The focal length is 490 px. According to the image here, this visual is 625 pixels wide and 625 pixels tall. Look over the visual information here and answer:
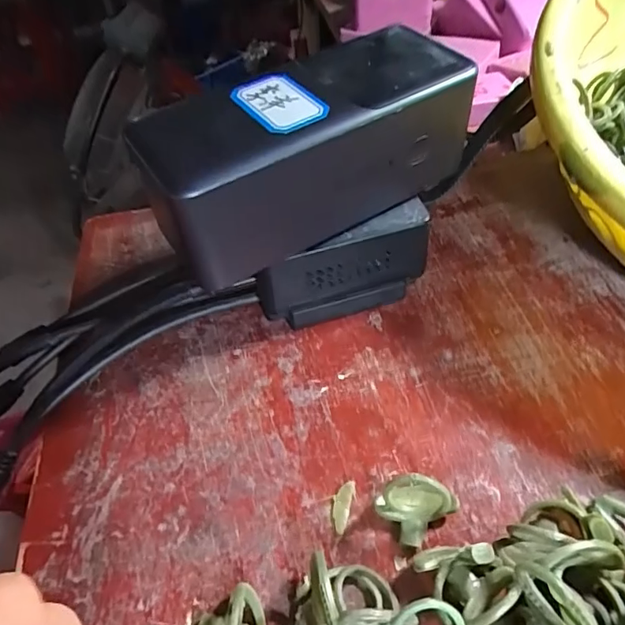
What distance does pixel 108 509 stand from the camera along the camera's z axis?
190mm

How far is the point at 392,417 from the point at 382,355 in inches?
1.21

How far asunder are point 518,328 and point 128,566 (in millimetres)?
188

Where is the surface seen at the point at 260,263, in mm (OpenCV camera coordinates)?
(-20, -19, 192)

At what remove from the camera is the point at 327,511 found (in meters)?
0.18

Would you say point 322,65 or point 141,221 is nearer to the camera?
point 322,65

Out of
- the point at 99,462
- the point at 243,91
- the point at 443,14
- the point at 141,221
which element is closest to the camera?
the point at 243,91

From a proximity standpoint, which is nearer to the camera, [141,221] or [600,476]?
[600,476]

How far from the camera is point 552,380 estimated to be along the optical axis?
0.687ft

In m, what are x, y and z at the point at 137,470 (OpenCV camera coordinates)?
(-0.070, 0.063, 0.198)

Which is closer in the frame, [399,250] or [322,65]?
[322,65]

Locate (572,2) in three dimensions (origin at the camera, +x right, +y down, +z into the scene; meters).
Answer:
(0.114, -0.136, 0.217)

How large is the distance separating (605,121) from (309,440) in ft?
0.62

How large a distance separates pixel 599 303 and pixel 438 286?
75 millimetres

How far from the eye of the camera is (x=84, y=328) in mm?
233

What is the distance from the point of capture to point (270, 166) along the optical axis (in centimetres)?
15.9

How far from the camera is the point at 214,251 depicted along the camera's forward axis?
18.0 cm

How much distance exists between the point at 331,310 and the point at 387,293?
29 millimetres

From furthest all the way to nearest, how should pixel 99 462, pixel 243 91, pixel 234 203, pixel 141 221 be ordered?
1. pixel 141 221
2. pixel 99 462
3. pixel 243 91
4. pixel 234 203

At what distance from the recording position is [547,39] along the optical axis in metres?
0.21

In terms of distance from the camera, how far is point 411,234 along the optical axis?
21.2 centimetres

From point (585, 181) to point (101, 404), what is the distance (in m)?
0.22

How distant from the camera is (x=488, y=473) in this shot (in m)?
0.19
